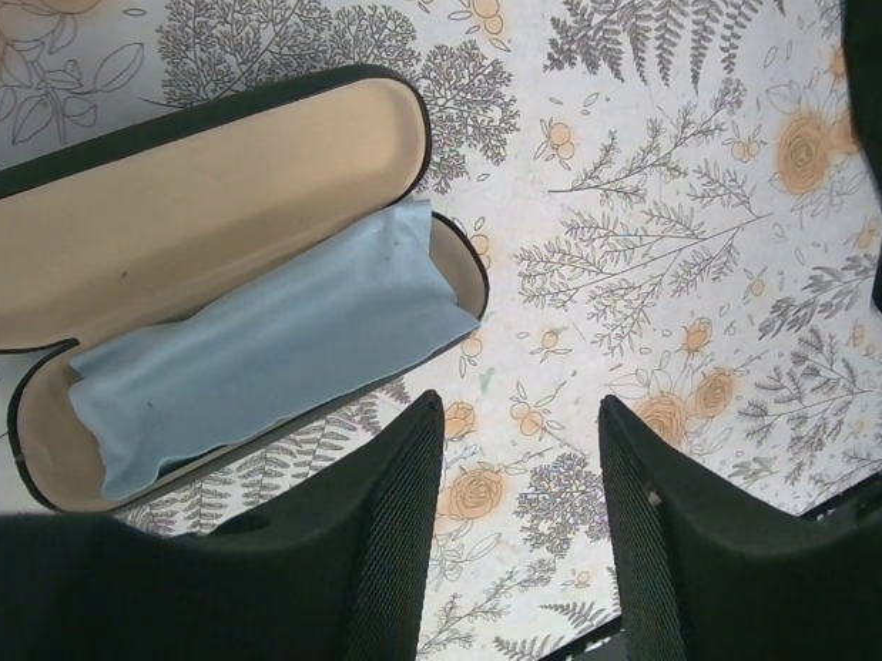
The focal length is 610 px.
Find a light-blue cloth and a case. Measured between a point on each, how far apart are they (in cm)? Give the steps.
Light-blue cloth: at (190, 383), depth ≈ 20.8 cm
Case: at (90, 244), depth ≈ 20.2 cm
Gap across the image ≈ 5.6 cm
Depth gap = 20.8 − 20.2 = 0.6 cm
Total distance = √(gap across the image² + depth gap²) = √(5.6² + 0.6²) = 5.6 cm
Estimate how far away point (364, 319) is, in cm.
22.6
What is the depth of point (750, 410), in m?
0.364
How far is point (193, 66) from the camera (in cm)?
20.6
